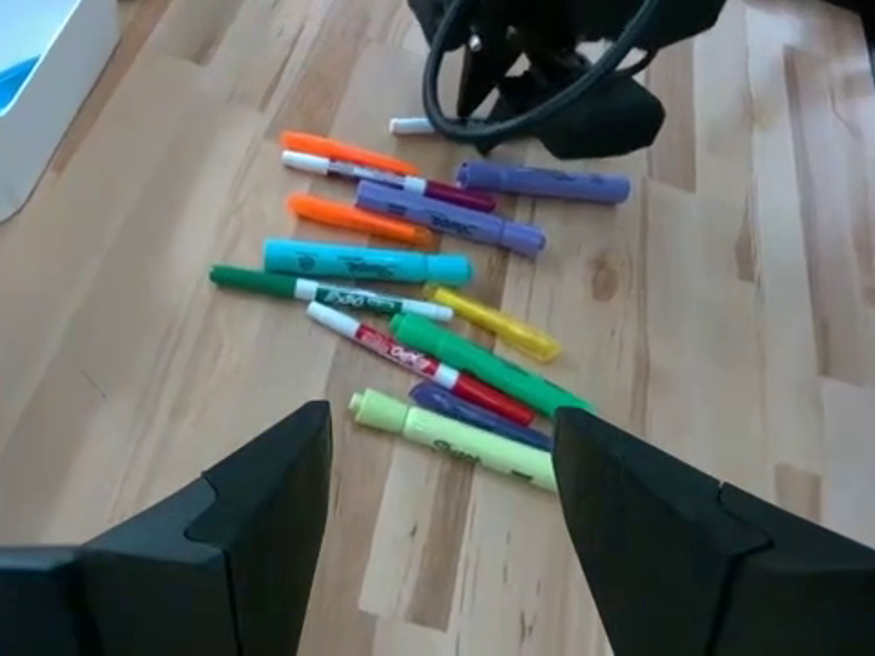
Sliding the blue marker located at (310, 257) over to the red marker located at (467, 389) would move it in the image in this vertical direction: down.
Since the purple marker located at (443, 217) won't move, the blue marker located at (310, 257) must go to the right in the image to meet it.
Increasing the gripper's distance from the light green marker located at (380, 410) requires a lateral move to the right.
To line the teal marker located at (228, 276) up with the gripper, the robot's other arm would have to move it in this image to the right.
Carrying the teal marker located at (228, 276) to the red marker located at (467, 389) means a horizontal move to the right in the frame.
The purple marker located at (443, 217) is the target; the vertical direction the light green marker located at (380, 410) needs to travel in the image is up.
